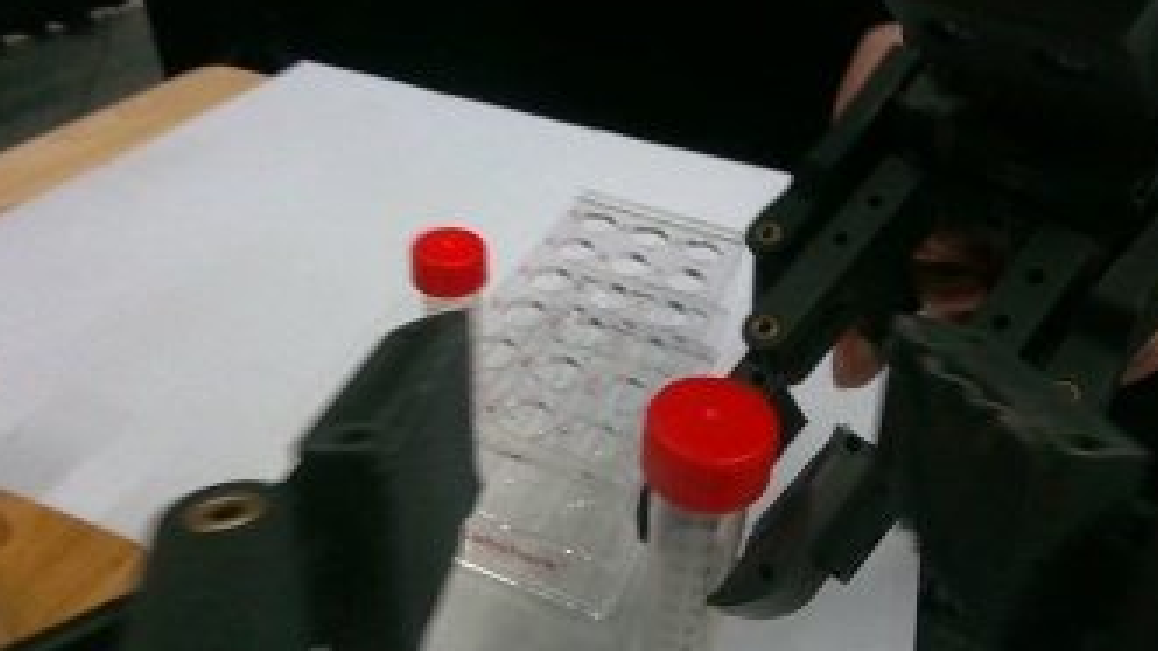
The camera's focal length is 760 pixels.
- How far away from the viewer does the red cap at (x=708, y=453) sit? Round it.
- 5 inches
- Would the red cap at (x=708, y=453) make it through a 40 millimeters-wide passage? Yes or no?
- Yes
